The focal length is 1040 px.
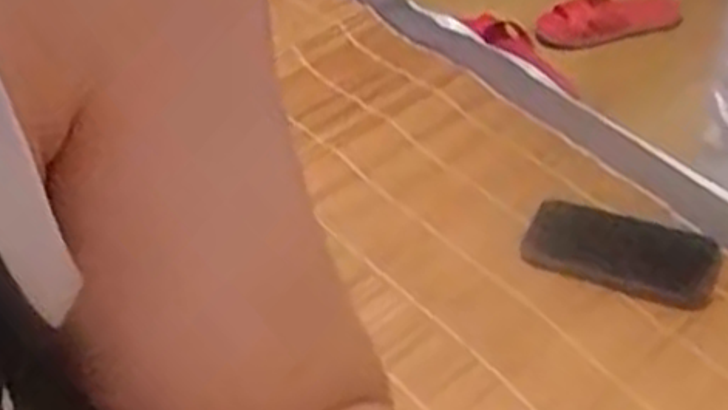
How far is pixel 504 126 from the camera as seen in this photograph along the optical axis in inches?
37.95

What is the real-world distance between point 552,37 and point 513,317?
1.08 metres

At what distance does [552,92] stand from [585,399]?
36.4 cm

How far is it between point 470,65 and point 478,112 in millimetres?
68

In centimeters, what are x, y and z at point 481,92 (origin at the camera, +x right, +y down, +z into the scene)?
(11.3, -10.8, 99.1)

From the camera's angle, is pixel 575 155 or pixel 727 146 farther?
pixel 727 146

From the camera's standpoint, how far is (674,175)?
89.7 cm

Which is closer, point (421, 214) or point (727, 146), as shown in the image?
point (421, 214)

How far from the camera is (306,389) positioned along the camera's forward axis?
34.1 cm

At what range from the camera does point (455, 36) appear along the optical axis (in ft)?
3.44

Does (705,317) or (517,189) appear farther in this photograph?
(517,189)

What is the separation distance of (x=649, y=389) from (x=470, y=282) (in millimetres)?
164

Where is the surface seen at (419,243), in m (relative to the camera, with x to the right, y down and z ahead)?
(0.046, 0.032, 0.856)

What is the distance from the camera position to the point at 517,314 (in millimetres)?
801

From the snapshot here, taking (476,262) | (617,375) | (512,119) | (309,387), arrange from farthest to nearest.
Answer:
(512,119), (476,262), (617,375), (309,387)

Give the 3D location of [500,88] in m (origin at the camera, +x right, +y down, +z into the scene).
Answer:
(0.132, -0.112, 1.000)

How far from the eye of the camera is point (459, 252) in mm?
853

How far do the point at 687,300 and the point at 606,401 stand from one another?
113 mm

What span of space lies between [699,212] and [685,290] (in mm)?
95

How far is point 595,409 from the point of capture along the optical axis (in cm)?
73.2

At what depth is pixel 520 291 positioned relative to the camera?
2.703 feet

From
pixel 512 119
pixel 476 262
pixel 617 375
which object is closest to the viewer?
pixel 617 375

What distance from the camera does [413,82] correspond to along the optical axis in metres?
1.02
